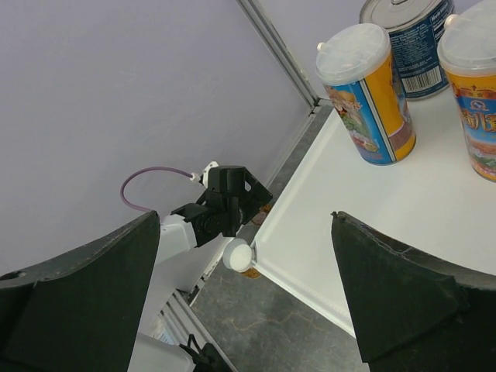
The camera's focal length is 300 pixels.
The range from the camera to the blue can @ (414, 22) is 28.3 cm.
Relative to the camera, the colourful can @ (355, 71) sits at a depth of 25.2 cm.
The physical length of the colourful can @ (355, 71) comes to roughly 15.2 cm.
